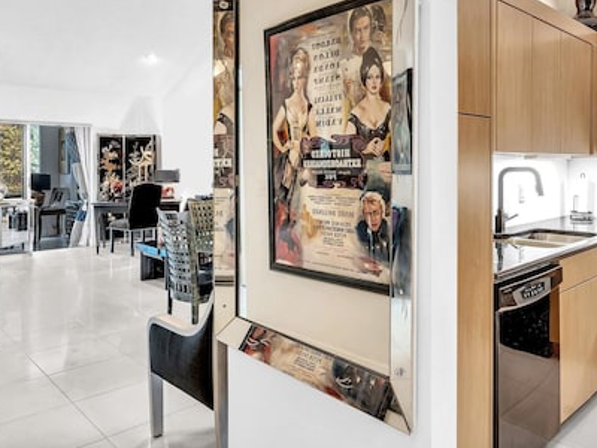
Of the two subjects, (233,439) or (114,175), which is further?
(114,175)

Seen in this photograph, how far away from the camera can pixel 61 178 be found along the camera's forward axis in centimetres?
894

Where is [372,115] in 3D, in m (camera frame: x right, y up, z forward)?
(0.21, 0.31, 1.44)

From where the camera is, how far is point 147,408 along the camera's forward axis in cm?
311

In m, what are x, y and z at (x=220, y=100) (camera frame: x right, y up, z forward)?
(-0.30, 0.48, 1.99)

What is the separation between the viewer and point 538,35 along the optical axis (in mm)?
2677

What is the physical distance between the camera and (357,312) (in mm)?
1576

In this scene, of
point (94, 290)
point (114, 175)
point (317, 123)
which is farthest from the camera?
point (114, 175)

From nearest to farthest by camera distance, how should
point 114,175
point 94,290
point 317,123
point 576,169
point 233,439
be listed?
1. point 317,123
2. point 233,439
3. point 576,169
4. point 94,290
5. point 114,175

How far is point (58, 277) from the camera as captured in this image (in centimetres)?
661

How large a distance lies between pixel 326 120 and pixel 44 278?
5.92 meters

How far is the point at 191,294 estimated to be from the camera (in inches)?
176

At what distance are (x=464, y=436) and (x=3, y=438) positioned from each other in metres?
2.28

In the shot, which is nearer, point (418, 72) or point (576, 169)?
point (418, 72)

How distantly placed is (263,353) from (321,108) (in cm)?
88

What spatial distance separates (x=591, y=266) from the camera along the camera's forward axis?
2650 millimetres

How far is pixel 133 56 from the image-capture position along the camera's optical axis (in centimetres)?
765

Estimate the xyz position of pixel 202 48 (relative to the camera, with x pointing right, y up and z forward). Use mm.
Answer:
(-1469, 2713, 7864)

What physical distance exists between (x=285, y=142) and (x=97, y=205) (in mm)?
7170

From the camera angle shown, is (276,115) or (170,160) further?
(170,160)

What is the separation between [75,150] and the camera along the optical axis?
29.1ft

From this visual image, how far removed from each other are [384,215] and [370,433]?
668mm

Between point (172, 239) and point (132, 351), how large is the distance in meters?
0.92
